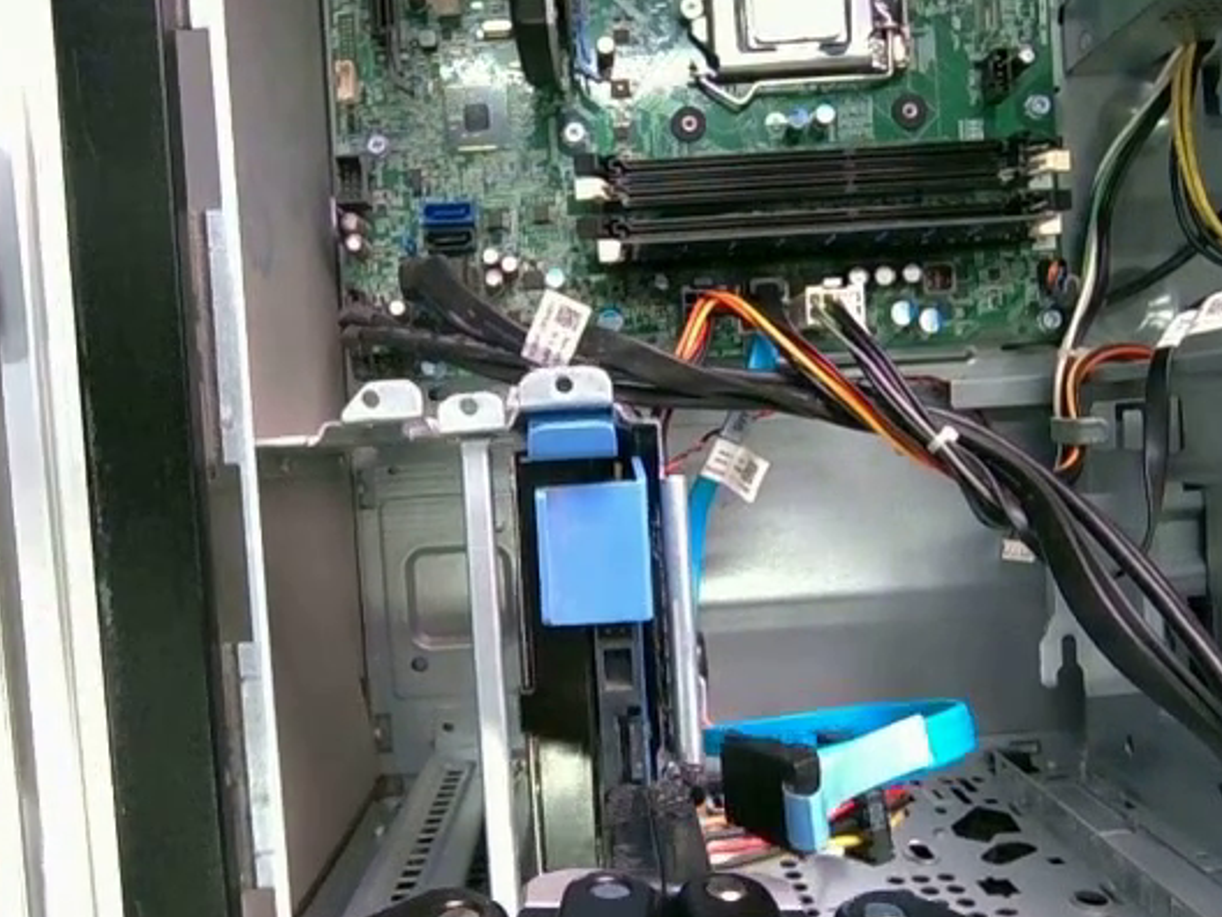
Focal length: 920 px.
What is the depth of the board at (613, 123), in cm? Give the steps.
Physical size ≈ 24.3 cm
Edges: (336, 123), (1054, 123)
Size in the image = 1054 - 336 = 718 px
Distance = focal length × physical size / size in the image = 920 × 24.3 / 718 = 31.1 cm
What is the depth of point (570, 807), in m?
0.179
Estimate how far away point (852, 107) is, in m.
0.308
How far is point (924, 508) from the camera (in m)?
0.331
